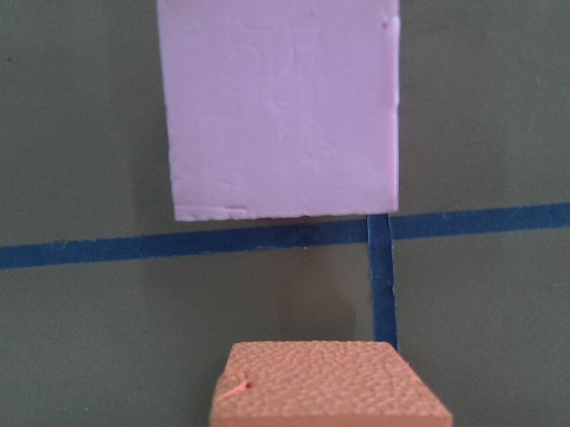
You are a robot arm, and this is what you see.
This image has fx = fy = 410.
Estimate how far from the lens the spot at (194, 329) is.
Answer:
About 18 cm.
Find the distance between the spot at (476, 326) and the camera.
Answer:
The camera is 18 cm from the spot at (476, 326).
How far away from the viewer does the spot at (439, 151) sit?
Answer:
Around 17 cm.
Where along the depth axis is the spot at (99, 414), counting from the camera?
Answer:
I'd estimate 19 cm.
